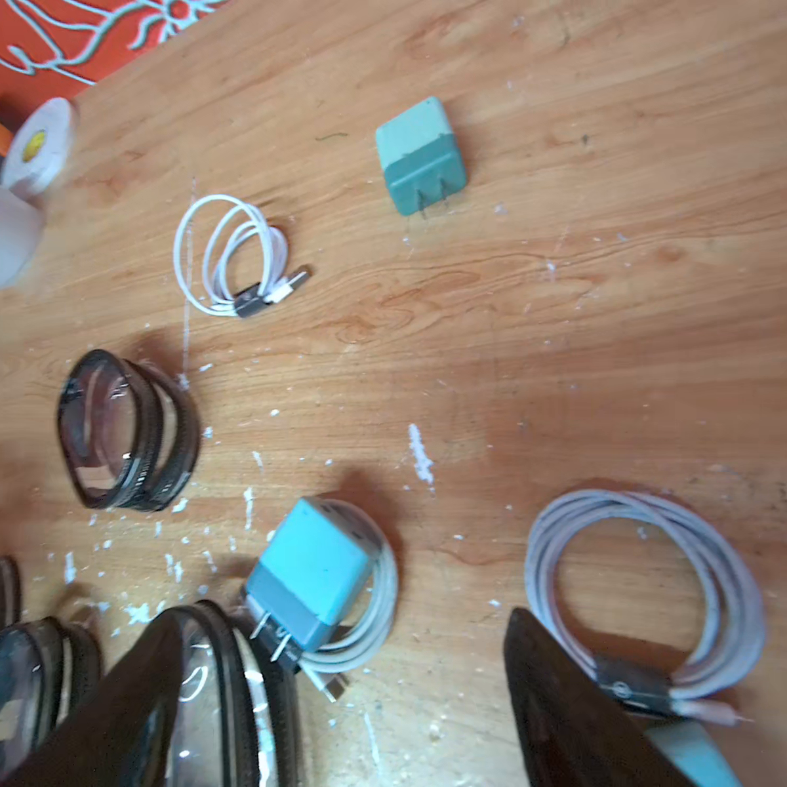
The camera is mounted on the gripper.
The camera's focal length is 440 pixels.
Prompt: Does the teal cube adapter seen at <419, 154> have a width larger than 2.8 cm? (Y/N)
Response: Y

